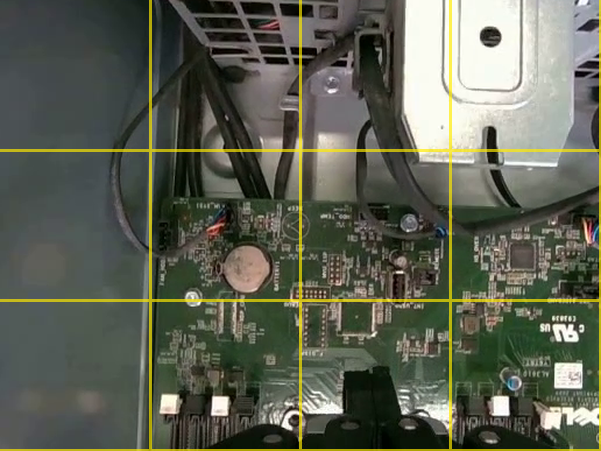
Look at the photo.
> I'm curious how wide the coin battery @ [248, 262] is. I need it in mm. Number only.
22
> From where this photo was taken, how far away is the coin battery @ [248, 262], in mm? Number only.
199
